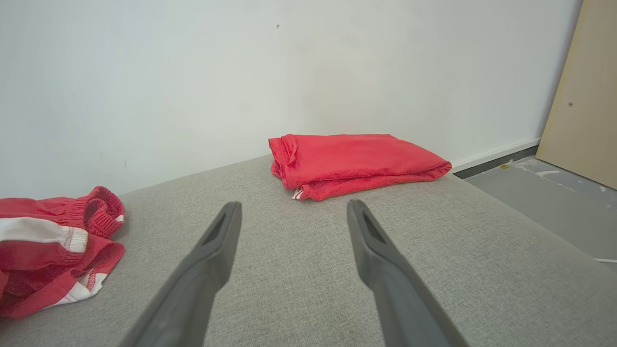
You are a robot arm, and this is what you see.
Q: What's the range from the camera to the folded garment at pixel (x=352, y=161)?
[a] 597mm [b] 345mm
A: b
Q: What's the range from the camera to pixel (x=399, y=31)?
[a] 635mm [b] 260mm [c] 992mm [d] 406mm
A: a
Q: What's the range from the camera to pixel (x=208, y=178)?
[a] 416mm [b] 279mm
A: a
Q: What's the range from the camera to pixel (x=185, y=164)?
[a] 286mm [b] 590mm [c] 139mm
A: b
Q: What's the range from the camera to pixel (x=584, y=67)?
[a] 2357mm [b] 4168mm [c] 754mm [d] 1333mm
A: c
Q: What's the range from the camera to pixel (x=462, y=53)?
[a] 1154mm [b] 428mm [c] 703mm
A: c
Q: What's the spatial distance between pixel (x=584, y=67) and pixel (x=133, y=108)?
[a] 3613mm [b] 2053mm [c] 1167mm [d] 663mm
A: c
